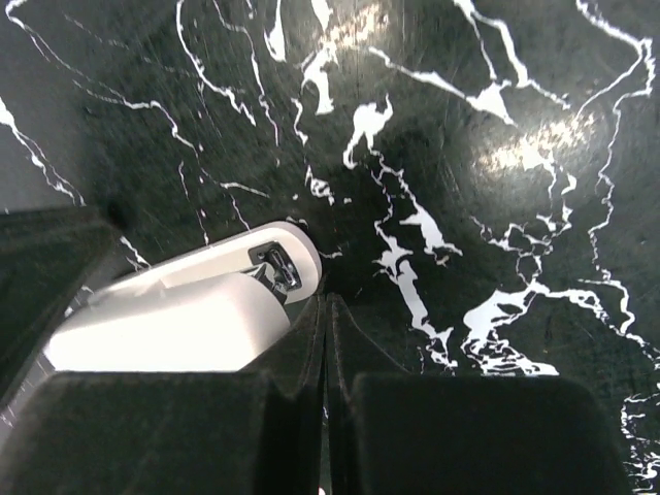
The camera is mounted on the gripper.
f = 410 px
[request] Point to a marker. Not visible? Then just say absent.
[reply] absent
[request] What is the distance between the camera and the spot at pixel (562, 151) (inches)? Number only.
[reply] 4.4
